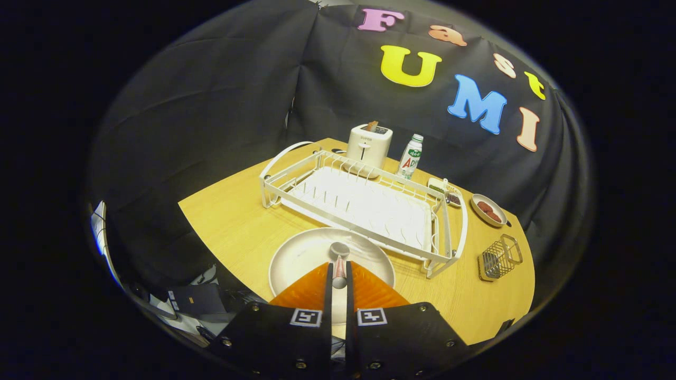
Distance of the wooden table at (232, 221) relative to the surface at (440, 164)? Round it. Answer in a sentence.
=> distance from the surface at (440, 164) to the wooden table at (232, 221) is roughly 95 cm
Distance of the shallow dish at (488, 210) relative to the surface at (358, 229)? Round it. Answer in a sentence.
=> distance from the surface at (358, 229) to the shallow dish at (488, 210) is roughly 63 cm
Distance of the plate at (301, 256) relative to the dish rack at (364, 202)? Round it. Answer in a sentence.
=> distance from the dish rack at (364, 202) to the plate at (301, 256) is roughly 23 cm
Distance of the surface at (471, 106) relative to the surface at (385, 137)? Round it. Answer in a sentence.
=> distance from the surface at (385, 137) to the surface at (471, 106) is roughly 64 cm
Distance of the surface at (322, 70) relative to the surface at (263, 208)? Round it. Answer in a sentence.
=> distance from the surface at (263, 208) to the surface at (322, 70) is roughly 91 cm
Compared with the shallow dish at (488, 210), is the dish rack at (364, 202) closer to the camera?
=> Yes
